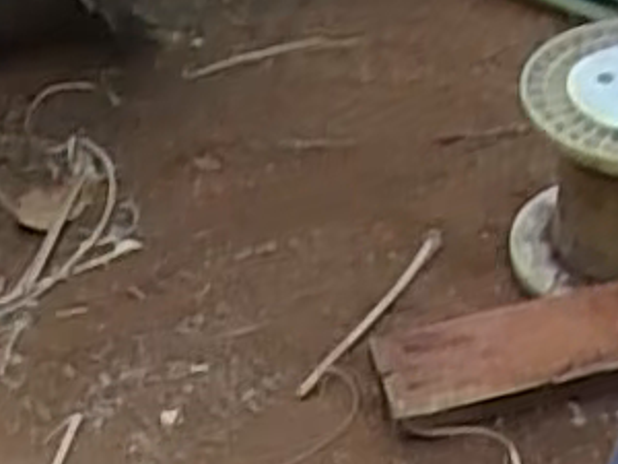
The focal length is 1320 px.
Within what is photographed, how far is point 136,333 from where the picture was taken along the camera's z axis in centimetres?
127.6

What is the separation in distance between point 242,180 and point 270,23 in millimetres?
323

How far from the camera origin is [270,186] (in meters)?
1.467

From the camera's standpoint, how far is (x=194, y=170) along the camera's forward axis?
148.3 centimetres

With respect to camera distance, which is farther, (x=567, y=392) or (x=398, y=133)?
(x=398, y=133)

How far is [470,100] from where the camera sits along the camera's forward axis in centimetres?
158.3

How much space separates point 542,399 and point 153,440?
0.339 m

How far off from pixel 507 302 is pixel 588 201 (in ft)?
0.421

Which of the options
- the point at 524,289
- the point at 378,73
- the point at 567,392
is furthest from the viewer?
the point at 378,73

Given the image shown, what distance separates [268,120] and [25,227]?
317mm

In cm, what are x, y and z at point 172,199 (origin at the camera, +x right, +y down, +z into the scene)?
(-15.2, -3.7, 145.8)

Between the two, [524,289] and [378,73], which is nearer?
[524,289]

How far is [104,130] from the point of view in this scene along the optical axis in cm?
154.4

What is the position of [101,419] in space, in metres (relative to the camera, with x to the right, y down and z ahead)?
(-0.188, 0.171, 1.188)

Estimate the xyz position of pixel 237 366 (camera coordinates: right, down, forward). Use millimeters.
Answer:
(-66, 125, 1231)

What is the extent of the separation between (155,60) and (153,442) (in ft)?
2.141

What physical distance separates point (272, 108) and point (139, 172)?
186 mm

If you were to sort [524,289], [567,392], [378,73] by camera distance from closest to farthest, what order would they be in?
[567,392] → [524,289] → [378,73]

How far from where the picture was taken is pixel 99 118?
1.554 meters

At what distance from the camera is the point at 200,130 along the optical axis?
4.989 ft

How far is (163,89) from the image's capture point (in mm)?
1600

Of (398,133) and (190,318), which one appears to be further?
(398,133)

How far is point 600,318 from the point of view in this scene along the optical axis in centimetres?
118.1
